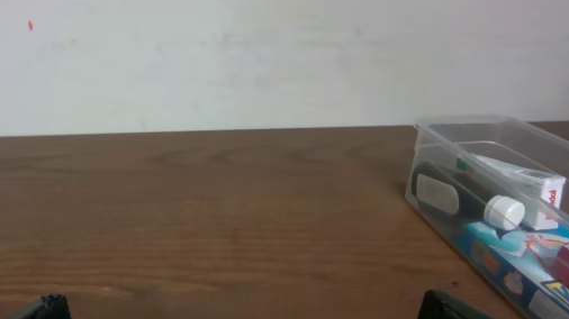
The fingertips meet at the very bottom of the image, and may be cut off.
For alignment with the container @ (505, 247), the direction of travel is right.
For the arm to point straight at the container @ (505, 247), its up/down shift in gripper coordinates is 121 mm down.
